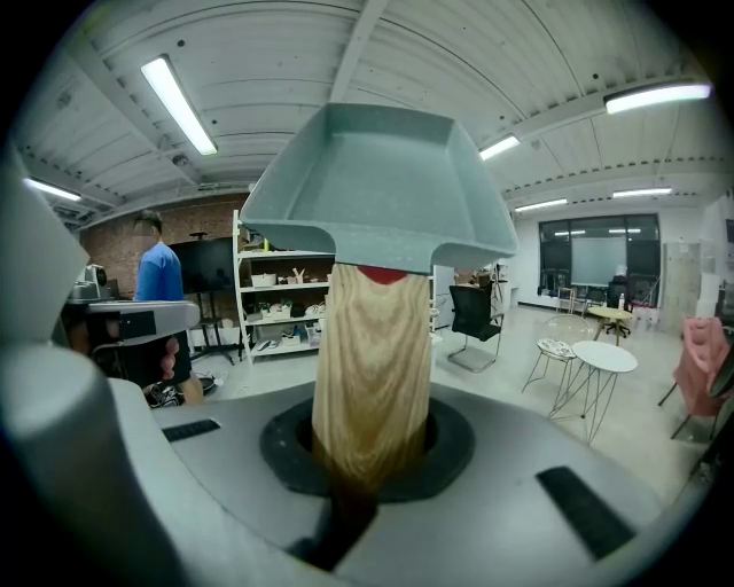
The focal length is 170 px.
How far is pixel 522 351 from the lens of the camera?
6.688 feet

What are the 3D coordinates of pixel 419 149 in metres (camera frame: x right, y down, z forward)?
(0.045, -0.131, 0.133)

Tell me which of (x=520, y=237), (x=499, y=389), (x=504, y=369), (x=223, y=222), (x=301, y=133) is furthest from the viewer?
(x=520, y=237)

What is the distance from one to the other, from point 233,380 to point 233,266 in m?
1.532

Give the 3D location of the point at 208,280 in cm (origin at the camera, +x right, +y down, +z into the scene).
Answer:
(-232.8, -13.8, 195.3)

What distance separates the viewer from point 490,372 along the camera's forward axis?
175.3 centimetres

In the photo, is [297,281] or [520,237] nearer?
[297,281]

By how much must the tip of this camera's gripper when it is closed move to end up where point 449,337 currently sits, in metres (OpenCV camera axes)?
(1.381, 0.786, 2.742)

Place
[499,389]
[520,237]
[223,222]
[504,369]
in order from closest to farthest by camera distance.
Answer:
[499,389]
[504,369]
[223,222]
[520,237]

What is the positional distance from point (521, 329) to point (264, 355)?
4641mm

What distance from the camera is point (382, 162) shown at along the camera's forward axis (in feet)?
0.414

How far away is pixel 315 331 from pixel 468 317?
197.9 cm

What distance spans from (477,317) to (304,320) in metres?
2.310

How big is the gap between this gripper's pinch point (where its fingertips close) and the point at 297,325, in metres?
2.513

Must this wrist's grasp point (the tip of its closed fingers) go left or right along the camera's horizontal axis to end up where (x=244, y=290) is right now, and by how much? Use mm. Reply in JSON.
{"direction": "left", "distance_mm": 1591}

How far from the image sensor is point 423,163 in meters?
0.128

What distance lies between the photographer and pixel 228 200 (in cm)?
223.8

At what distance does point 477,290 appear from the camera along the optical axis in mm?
1661

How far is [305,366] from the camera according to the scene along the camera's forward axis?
211.4 cm

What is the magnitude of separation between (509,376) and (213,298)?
4379mm

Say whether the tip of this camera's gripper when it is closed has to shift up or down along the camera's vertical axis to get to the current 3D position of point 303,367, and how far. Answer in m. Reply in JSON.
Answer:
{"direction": "down", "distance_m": 0.965}

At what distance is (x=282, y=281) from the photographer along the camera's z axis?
7.389 feet

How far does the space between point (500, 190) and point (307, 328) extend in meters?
4.700

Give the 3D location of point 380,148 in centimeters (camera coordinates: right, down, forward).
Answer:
(0.8, -12.8, 13.1)

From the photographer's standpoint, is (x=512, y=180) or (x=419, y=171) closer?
(x=419, y=171)

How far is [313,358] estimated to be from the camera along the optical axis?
2.336 metres
